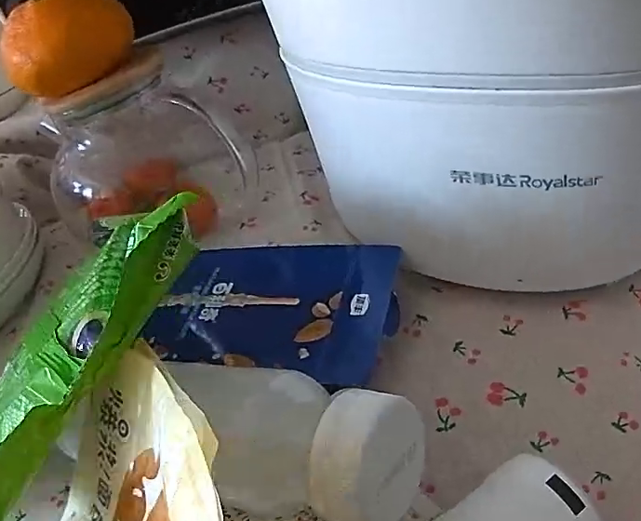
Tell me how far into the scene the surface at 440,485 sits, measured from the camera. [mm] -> 209 mm
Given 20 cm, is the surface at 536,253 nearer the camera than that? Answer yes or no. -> no
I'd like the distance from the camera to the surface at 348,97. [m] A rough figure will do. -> 0.25 m
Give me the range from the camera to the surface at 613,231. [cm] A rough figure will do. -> 24 cm
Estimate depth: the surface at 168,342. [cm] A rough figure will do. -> 27 cm
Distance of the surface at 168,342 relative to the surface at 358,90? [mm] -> 148 mm
